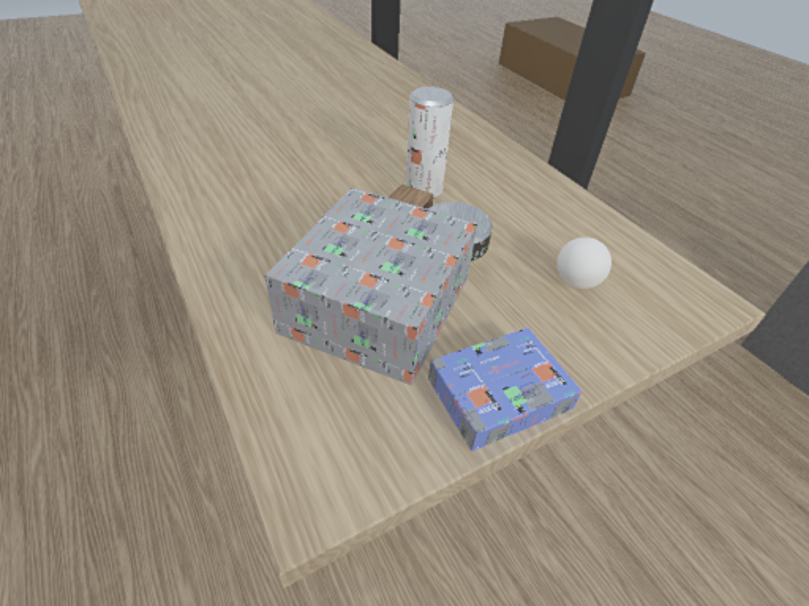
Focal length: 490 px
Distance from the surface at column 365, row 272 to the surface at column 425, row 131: 25 cm
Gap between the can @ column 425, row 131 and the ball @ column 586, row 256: 19 cm
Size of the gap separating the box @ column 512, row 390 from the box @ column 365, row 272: 1 cm
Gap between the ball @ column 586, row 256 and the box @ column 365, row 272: 10 cm
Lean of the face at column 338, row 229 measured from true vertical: 90°
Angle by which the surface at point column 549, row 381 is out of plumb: 90°
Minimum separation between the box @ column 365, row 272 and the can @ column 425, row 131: 12 cm
